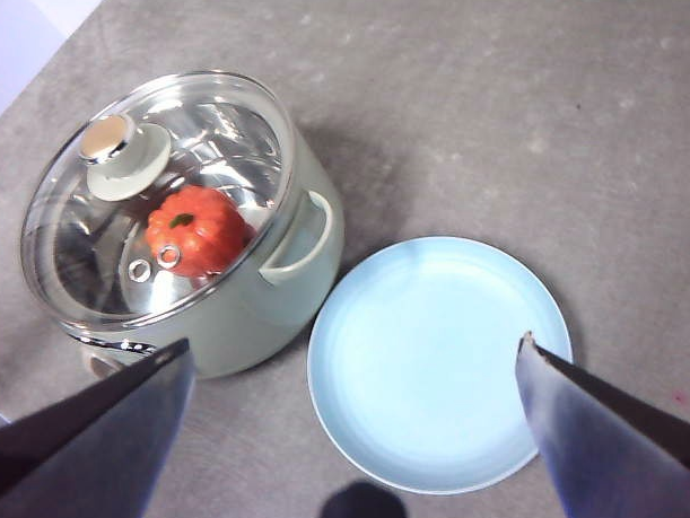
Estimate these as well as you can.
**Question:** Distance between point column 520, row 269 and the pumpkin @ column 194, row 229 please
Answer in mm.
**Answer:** 259 mm

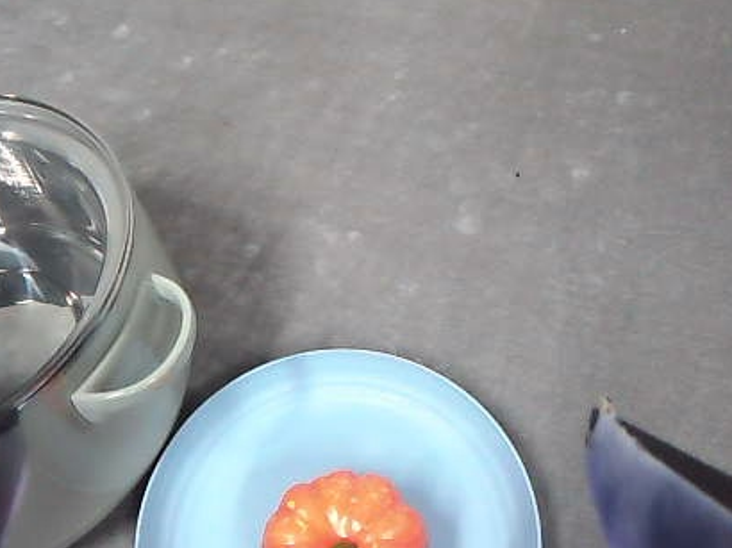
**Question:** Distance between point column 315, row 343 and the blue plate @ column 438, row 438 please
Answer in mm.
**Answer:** 97 mm

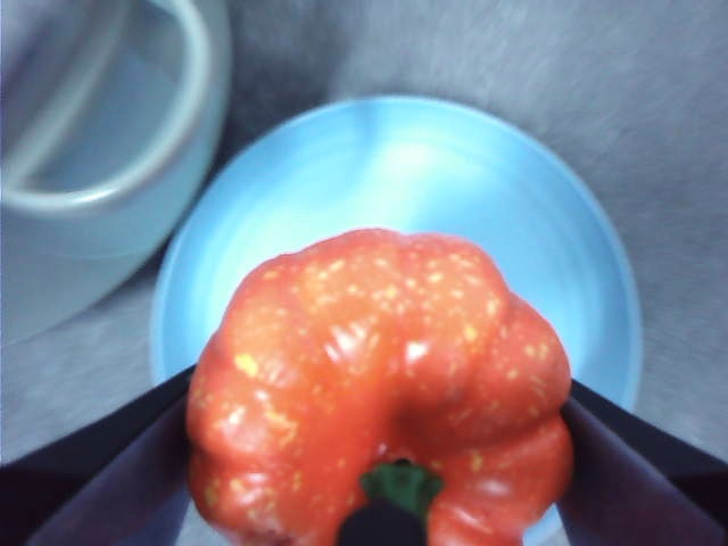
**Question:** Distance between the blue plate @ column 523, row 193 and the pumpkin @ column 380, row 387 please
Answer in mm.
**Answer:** 172 mm

